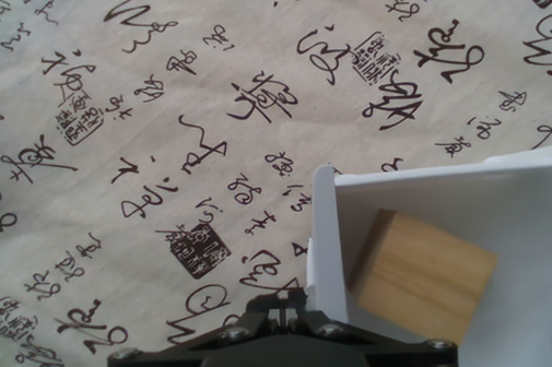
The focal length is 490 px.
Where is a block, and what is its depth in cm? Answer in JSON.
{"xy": [419, 275], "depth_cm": 27.6}
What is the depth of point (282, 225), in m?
0.34
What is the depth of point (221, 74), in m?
0.34
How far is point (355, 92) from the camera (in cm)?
33.9
